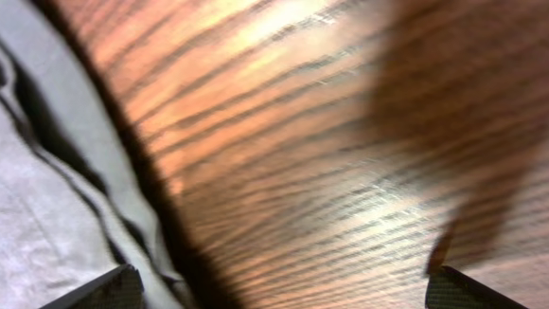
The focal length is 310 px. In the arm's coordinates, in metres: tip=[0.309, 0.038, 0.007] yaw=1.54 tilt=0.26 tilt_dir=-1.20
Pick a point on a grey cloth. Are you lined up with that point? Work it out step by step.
Grey cloth: pixel (56, 218)
Where the gripper would land: (295, 243)
Gap right in the picture ≈ -0.092 m
Gap up in the picture ≈ 0.001 m
Picture right, in the arm's axes = (cos(yaw), sin(yaw)) = (cos(1.54), sin(1.54)) = (0.031, 1.000)
Picture up, in the arm's axes = (-sin(yaw), cos(yaw)) = (-1.000, 0.031)
Move = gap right × picture right + gap up × picture up = -0.092 × (0.031, 1.000) + 0.001 × (-1.000, 0.031) = (-0.004, -0.092) m
Goal = tip + move = (0.309, 0.038) + (-0.004, -0.092) = (0.305, -0.054) m
Length of the move = √((-0.004)² + (-0.092)²) = 0.092 m
Lined up (within 0.02 m)? 0.092 ≥ 0.02, so no
